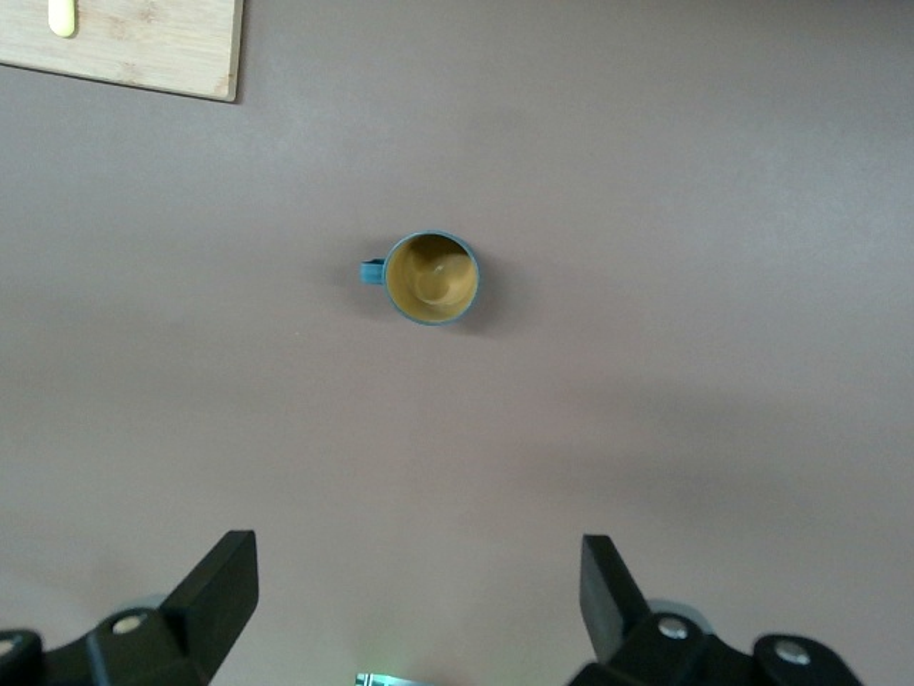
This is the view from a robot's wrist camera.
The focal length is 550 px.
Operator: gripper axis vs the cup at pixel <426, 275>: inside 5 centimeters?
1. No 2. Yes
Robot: 1
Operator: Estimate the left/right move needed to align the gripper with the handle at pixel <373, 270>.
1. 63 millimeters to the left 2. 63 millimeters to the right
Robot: 1
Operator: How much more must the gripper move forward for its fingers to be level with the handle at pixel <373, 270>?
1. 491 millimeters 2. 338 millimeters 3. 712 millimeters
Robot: 2
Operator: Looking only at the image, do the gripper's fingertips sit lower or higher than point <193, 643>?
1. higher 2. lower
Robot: 1
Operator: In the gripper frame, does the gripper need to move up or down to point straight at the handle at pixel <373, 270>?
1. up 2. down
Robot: 1
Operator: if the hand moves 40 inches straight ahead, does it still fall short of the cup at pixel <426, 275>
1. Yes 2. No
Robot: 2
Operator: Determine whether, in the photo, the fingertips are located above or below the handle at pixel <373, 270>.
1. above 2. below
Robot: 2
